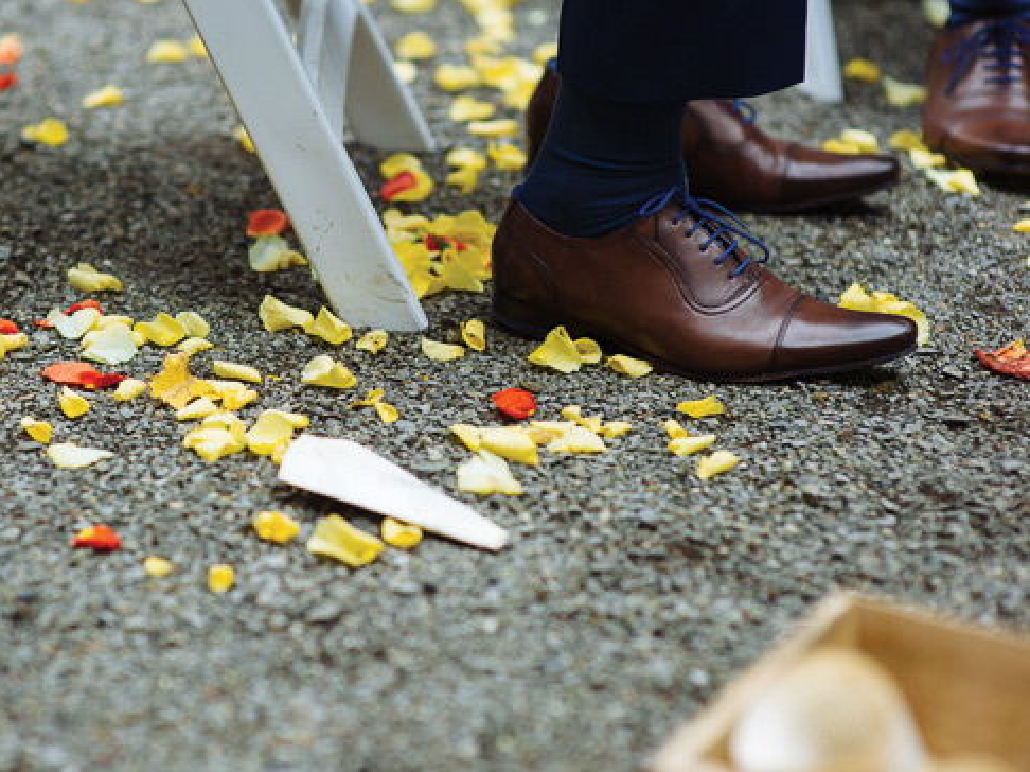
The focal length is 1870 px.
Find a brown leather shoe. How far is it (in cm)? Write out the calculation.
Pixel: (679, 300)
Edge pixels: (492, 253), (908, 351)
Size in the image = √((908 - 492)² + (351 - 253)²) = 427 px
Actual size ≈ 29.1 cm
Distance from the camera = focal length × actual size / size in the image = 1870 × 29.1 / 427 = 127.4 cm
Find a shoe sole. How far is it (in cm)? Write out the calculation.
Pixel: (543, 329)
Edge pixels: (492, 317), (908, 355)
Size in the image = √((908 - 492)² + (355 - 317)²) = 418 px
Actual size ≈ 30.1 cm
Distance from the camera = focal length × actual size / size in the image = 1870 × 30.1 / 418 = 134.7 cm
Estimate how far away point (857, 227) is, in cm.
150.8
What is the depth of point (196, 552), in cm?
110.8
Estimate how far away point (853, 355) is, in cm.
125.6
